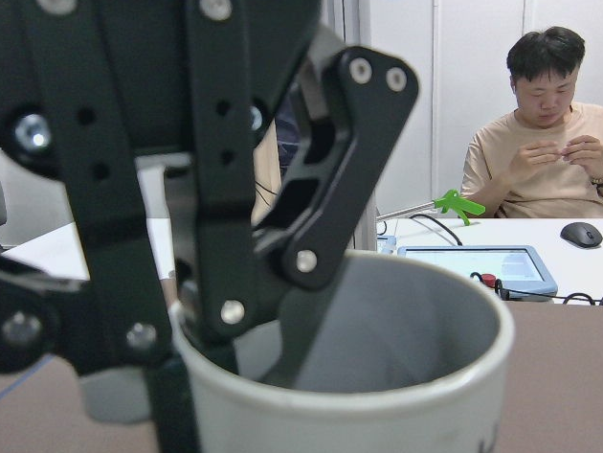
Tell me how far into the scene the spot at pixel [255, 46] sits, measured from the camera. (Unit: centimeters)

8.8 cm

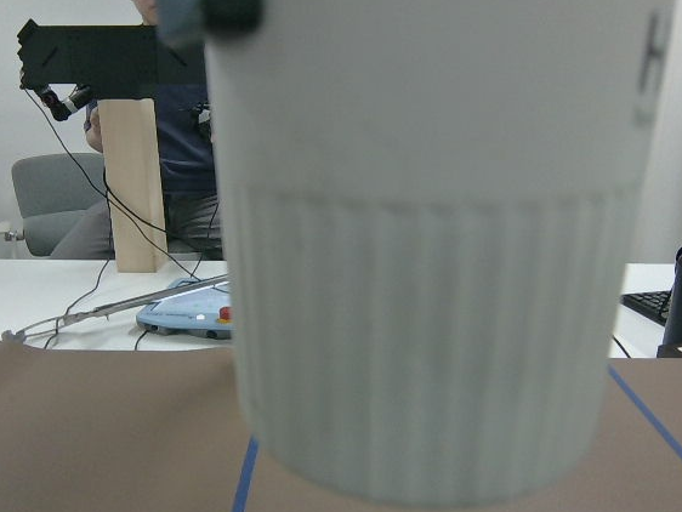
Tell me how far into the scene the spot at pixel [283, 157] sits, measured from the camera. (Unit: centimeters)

14.9 cm

